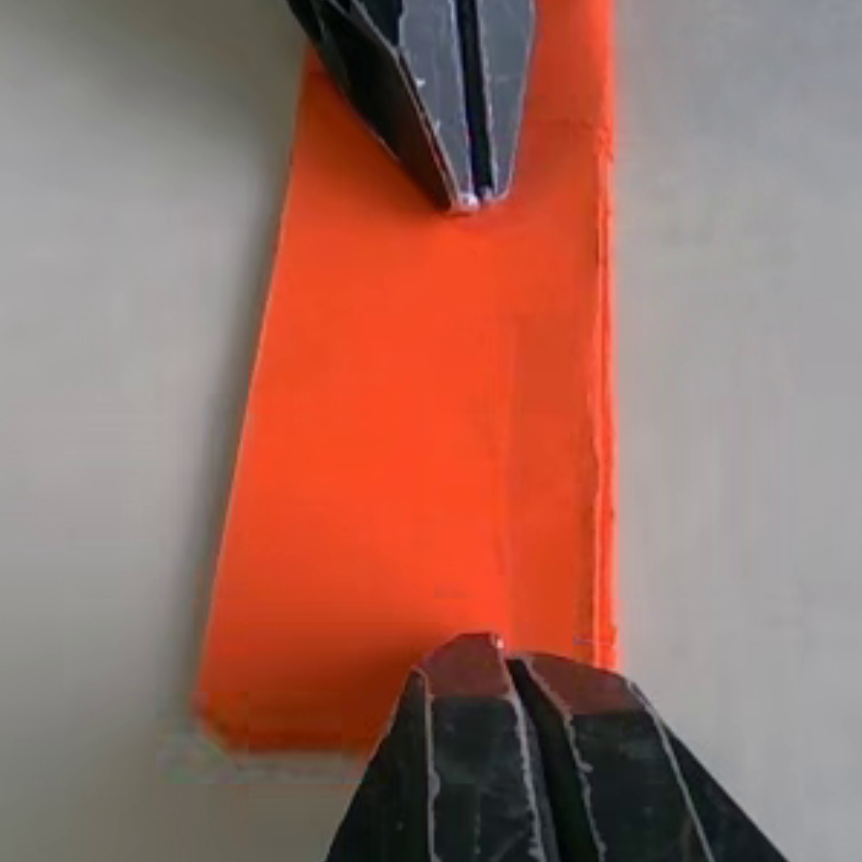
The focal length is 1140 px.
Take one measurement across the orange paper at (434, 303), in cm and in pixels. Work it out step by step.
Real size ≈ 3.9 cm
Edges: (267, 303), (608, 303)
Apparent size = 608 - 267 = 341 px
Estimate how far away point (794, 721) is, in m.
0.11
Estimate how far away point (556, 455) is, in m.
0.12
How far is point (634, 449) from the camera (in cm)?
12.5
